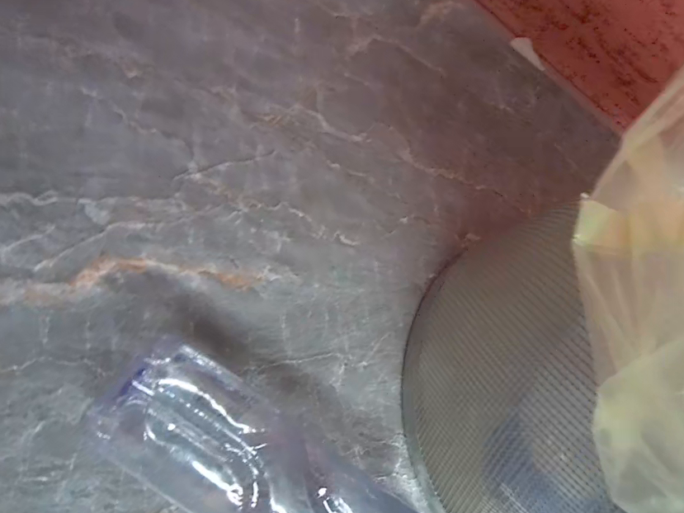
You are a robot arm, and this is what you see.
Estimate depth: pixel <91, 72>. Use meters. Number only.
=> 0.306
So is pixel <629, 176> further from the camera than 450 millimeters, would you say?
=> no
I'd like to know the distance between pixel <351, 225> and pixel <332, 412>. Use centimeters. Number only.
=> 10.3
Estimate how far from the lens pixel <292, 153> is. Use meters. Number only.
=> 0.339
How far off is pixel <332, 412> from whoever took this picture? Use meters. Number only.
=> 0.318
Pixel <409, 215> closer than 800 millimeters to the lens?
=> yes
